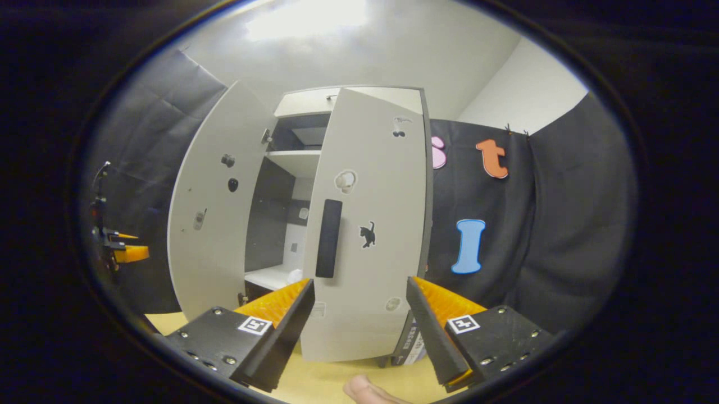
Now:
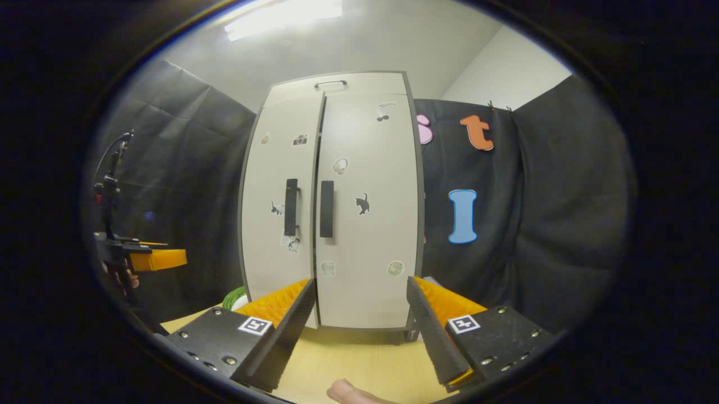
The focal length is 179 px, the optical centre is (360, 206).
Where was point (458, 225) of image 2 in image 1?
[462, 255]
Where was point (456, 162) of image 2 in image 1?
[468, 190]
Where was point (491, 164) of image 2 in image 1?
[504, 194]
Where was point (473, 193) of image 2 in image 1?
[482, 223]
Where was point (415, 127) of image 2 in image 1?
[429, 149]
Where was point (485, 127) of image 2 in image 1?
[501, 152]
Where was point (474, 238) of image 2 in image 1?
[478, 269]
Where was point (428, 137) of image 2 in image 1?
[441, 162]
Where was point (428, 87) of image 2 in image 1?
[445, 107]
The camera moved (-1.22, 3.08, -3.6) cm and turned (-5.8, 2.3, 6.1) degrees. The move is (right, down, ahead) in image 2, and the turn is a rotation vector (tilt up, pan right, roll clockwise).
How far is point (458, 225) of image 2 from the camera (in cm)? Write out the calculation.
Match in image 1: (462, 255)
Lens distortion: too large to triangulate
Depth by eye ≈ 84.6 cm
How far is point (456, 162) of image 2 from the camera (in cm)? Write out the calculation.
Match in image 1: (468, 190)
Lens distortion: too large to triangulate
Depth by eye ≈ 85.6 cm
